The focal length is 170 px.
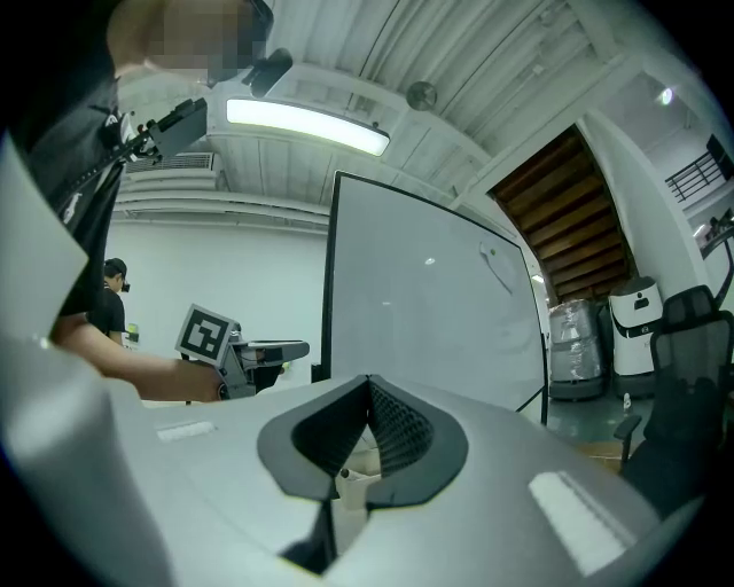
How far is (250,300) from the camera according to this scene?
172.9cm

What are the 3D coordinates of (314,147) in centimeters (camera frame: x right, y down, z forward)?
(-52.0, -139.5, 135.6)

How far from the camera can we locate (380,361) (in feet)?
1.32

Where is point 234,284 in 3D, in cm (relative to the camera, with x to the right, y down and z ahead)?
(-153.9, -7.3, 170.4)

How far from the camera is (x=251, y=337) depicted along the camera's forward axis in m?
1.62

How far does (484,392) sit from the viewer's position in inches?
19.53

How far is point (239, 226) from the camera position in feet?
6.25

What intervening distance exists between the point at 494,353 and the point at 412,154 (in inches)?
72.78

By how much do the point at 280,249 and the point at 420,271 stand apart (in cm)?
202.1

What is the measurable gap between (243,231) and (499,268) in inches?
104.44

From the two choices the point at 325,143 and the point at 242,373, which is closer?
the point at 242,373

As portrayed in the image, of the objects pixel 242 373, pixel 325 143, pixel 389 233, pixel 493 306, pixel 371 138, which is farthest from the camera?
pixel 325 143

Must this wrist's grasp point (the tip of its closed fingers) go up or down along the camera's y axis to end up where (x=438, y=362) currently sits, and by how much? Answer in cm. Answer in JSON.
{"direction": "down", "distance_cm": 15.6}

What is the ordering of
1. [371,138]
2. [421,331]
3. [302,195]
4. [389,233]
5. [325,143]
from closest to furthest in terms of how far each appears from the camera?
[421,331], [389,233], [371,138], [325,143], [302,195]

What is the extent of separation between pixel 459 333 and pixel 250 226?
2.56 m

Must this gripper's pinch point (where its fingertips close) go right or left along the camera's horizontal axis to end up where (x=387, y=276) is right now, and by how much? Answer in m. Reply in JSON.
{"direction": "right", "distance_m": 0.059}

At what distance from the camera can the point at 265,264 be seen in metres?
1.91

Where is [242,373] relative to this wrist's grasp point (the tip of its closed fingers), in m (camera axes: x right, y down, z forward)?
(-0.163, 0.058, 0.085)

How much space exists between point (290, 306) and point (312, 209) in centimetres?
111.3

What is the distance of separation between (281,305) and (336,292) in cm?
170.1

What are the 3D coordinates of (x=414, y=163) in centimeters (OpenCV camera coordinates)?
(48.5, -134.9, 155.5)

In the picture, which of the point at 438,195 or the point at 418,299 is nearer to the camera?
the point at 418,299

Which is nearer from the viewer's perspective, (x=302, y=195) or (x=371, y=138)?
(x=371, y=138)

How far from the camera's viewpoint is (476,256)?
27.41 inches

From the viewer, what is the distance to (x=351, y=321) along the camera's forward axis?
1.342 feet

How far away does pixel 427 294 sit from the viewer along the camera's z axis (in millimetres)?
521

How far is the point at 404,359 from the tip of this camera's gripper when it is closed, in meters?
0.36
